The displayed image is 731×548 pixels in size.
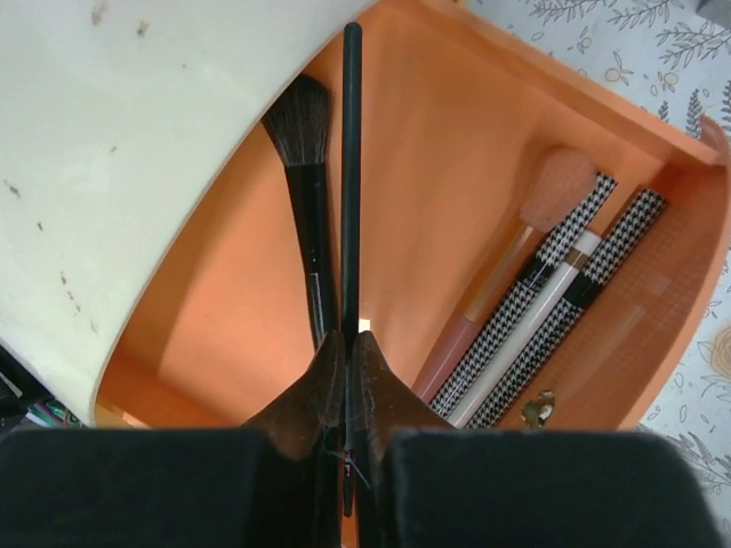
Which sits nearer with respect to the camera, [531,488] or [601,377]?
[531,488]

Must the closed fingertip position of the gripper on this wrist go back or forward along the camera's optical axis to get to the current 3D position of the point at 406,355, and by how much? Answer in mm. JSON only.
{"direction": "forward", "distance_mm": 49}

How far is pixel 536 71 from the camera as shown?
149mm

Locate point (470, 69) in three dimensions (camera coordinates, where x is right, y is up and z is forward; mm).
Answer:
(35, 69, 167)

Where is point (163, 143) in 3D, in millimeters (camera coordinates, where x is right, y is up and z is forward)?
(-49, 32, 119)

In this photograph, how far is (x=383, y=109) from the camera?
175 mm

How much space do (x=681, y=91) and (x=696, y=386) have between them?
7.70 inches

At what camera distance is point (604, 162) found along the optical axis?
171 mm

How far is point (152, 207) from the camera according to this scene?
0.120m

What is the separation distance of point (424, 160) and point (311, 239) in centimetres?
5.0

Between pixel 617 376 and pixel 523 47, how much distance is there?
0.320ft

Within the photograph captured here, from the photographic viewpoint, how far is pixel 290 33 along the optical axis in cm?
11.9

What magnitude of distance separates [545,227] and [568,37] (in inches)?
8.33

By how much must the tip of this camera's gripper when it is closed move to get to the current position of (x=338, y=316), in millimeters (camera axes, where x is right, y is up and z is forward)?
(-6, 3, 44)

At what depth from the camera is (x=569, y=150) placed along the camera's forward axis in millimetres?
165

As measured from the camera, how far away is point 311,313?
0.191 metres

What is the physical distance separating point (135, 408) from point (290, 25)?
15.8 centimetres

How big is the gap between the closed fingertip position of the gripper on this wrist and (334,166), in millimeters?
68

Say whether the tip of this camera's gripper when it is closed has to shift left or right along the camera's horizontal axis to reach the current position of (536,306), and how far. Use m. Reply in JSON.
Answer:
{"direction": "right", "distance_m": 0.066}

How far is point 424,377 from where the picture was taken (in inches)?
7.75

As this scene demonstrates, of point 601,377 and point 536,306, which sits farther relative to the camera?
point 536,306

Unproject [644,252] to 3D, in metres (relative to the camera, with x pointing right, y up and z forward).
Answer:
(0.091, 0.007, 0.163)

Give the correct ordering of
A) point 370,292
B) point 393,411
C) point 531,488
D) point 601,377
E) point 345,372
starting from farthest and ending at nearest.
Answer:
point 370,292 > point 601,377 > point 345,372 > point 393,411 > point 531,488

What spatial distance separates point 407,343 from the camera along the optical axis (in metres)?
0.196

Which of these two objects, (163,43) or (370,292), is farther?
(370,292)

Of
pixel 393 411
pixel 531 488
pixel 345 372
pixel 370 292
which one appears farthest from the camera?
pixel 370 292

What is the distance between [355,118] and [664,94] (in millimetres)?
270
